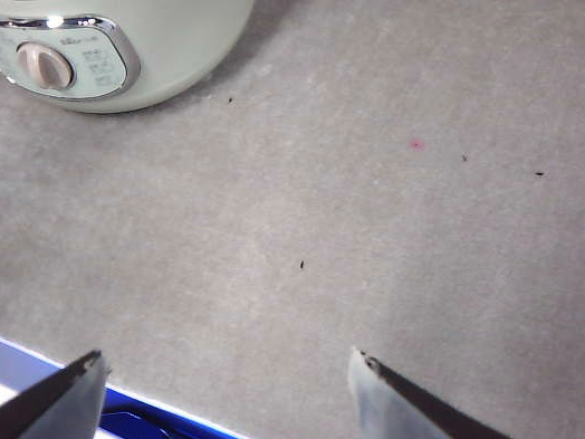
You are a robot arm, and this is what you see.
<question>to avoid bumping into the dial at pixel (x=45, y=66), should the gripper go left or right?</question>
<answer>right</answer>
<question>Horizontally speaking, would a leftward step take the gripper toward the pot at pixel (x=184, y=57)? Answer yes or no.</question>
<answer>yes</answer>
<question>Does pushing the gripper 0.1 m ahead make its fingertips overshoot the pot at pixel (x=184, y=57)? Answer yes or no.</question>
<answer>no</answer>
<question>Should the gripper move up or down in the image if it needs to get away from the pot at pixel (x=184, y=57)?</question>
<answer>down</answer>
